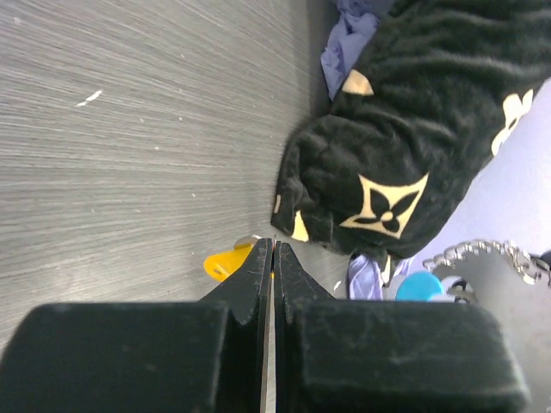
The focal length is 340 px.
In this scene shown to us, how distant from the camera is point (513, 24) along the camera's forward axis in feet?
1.455

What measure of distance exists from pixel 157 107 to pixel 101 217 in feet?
0.355

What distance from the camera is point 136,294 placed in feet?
0.825

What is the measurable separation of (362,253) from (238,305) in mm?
578

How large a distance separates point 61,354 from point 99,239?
0.743 ft

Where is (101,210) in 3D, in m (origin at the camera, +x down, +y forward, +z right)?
(0.002, 0.236, -0.123)

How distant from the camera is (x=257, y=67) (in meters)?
0.428

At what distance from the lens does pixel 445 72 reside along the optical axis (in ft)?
1.514

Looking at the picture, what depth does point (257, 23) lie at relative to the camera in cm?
44.0

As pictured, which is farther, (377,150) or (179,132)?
(377,150)

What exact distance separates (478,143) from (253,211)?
355 millimetres

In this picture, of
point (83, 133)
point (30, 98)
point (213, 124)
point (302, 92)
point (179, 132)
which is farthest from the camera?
point (302, 92)

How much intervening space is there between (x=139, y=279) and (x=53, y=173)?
95 mm

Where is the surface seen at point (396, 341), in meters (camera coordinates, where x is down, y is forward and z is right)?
(0.013, 0.032, 0.012)

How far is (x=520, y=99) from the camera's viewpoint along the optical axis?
0.496m

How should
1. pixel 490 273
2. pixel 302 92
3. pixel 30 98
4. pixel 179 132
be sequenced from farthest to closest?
pixel 302 92 > pixel 179 132 > pixel 490 273 > pixel 30 98

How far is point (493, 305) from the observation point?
0.254 metres

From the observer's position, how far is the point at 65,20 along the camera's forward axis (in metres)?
0.228

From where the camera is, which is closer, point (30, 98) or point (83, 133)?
point (30, 98)

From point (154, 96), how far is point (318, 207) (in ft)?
0.906

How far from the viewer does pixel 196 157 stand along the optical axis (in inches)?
12.60

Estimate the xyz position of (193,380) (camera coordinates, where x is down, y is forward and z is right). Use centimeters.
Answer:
(1.5, 3.0, -0.7)

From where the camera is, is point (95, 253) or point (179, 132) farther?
point (179, 132)
